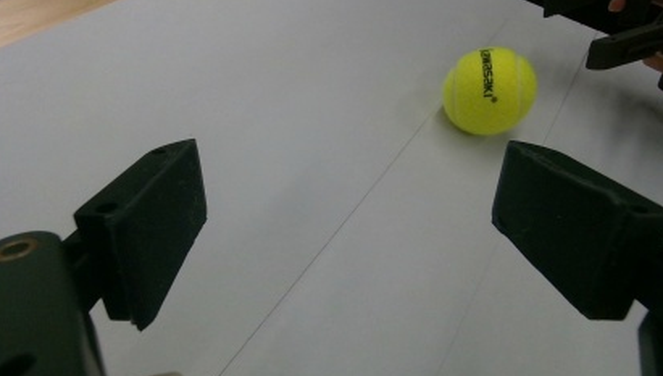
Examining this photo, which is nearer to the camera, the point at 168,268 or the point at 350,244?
the point at 168,268

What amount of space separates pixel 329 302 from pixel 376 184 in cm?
9.1

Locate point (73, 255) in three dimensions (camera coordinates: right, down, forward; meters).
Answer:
(-0.050, 0.013, 0.066)

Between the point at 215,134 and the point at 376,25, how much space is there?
0.713 feet

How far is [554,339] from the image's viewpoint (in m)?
0.209

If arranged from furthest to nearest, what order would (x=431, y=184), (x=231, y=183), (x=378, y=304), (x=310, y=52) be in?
(x=310, y=52) → (x=431, y=184) → (x=231, y=183) → (x=378, y=304)

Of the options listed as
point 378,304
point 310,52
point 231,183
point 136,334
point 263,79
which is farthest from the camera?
point 310,52

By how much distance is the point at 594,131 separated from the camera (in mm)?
325

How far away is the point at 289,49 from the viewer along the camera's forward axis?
31.9 centimetres

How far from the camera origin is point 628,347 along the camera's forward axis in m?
0.213

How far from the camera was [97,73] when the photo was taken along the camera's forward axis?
10.49 inches

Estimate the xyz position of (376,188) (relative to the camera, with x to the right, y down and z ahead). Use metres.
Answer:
(0.032, 0.000, 0.249)

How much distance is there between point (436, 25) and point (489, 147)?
174 mm

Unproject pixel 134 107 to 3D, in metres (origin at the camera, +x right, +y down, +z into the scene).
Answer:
(-0.145, -0.059, 0.254)

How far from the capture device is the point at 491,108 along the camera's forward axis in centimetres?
25.2

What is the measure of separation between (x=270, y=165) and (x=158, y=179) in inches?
6.65

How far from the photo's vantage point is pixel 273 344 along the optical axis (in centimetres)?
18.2

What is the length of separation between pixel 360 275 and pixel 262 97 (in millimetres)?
160

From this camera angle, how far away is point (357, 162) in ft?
0.850

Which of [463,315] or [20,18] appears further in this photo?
[20,18]

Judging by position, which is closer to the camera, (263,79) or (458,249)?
(458,249)

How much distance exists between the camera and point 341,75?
0.311 metres

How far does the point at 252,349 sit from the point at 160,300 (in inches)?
4.63
